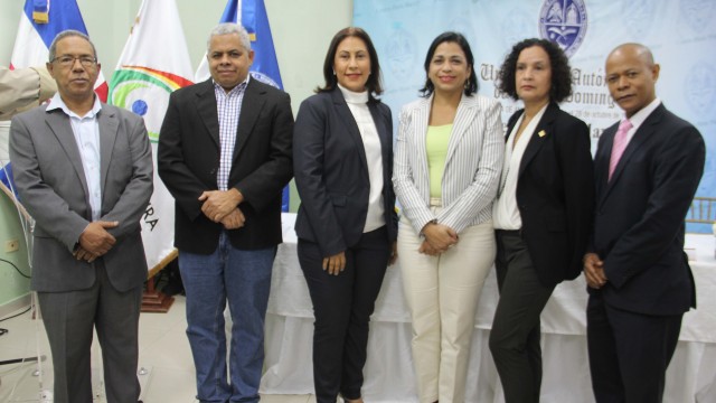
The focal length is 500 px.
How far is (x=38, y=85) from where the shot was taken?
6.78 feet

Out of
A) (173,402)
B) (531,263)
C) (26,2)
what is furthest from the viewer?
(26,2)

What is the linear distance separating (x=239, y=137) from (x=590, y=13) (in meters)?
3.08

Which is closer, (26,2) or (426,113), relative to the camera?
(426,113)

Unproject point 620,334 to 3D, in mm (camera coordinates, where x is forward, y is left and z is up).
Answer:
(1573, -822, -415)

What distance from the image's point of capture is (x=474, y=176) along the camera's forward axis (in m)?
1.81

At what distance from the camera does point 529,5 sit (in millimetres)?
3762

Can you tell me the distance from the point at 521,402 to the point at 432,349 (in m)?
0.36

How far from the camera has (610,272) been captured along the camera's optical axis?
155 cm

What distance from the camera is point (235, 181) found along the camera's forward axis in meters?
1.89

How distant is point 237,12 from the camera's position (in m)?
3.48

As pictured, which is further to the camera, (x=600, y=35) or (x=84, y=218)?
(x=600, y=35)

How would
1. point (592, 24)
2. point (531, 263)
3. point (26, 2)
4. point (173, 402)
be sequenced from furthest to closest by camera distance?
point (592, 24) > point (26, 2) > point (173, 402) > point (531, 263)

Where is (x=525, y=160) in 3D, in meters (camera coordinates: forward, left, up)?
(1.67, -0.56, 0.14)

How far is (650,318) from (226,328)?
67.4 inches

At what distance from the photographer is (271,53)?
141 inches

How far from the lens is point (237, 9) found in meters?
3.48

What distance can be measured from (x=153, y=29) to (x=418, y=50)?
189 cm

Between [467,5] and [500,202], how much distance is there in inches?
97.7

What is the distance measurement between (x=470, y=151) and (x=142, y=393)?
1844mm

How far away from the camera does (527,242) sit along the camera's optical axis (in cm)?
168

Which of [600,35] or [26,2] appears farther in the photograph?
[600,35]

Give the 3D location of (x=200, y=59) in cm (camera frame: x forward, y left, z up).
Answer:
(416, 130, 117)
